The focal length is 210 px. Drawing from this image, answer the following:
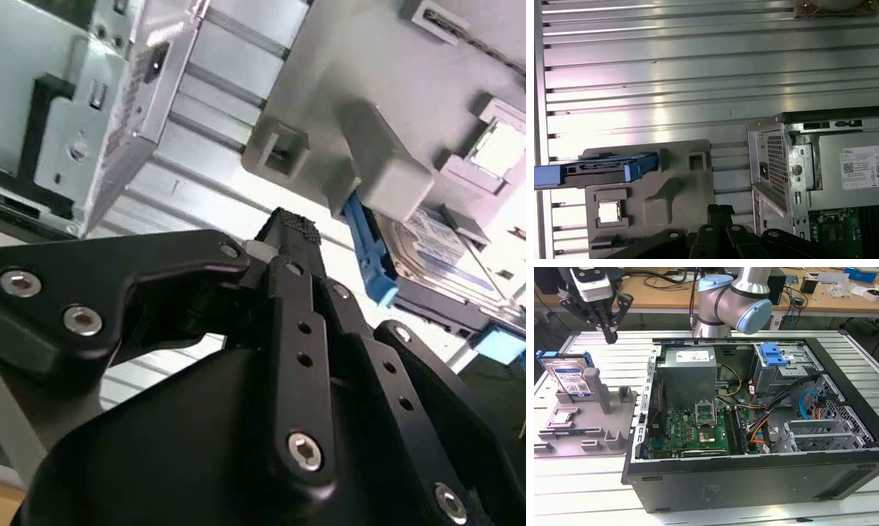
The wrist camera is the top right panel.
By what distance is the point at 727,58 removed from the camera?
38.0 centimetres

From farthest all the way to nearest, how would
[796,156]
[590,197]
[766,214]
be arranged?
[590,197] > [766,214] > [796,156]

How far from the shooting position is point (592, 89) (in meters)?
0.376

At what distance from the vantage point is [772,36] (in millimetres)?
383

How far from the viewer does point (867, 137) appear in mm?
221

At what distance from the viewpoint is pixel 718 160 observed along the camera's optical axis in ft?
1.225

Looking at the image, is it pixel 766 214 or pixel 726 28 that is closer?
pixel 766 214

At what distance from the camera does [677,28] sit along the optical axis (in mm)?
381

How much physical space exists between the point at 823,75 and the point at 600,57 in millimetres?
403

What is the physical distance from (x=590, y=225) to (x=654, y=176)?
0.135 meters

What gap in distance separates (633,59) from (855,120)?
13.56 inches

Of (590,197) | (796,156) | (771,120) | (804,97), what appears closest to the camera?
(796,156)

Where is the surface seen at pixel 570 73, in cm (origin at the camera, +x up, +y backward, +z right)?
(10.4, -37.4, -23.9)

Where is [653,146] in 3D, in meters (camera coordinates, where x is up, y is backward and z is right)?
(-0.025, -0.367, -0.089)

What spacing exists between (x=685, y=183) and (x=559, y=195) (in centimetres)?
22.1

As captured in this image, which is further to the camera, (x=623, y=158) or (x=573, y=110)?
(x=573, y=110)

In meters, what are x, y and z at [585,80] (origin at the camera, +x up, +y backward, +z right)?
(0.092, -0.375, -0.212)

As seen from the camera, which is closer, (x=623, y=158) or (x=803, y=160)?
(x=803, y=160)

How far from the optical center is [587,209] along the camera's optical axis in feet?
1.170

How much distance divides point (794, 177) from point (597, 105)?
1.101 ft

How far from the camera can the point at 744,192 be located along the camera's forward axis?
371 mm

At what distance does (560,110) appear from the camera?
14.65 inches

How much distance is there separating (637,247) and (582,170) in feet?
0.506
